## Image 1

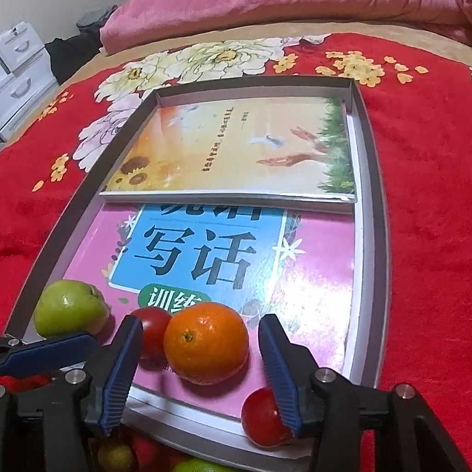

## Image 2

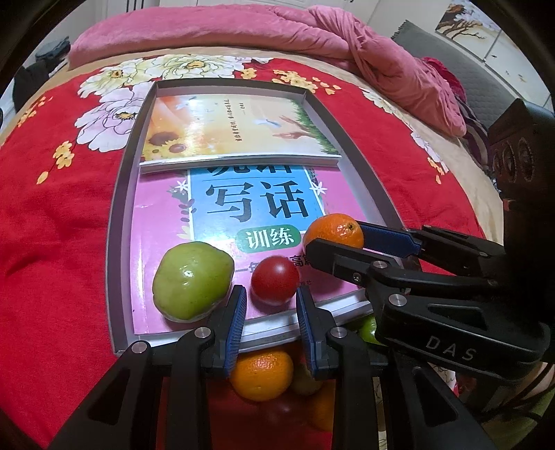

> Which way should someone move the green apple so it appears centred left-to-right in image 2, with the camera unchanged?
Right.
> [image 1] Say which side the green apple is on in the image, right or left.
Left.
